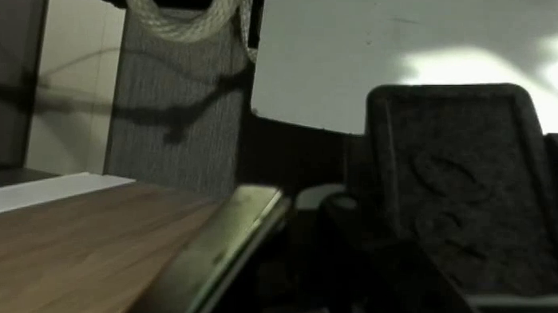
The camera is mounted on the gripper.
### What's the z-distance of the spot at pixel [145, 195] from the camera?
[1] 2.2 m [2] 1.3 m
[2]

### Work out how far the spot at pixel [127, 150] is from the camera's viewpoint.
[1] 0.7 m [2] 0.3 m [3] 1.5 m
[3]

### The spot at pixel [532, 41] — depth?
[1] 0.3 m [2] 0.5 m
[1]

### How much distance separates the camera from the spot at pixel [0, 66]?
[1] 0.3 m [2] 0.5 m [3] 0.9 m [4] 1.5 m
[4]

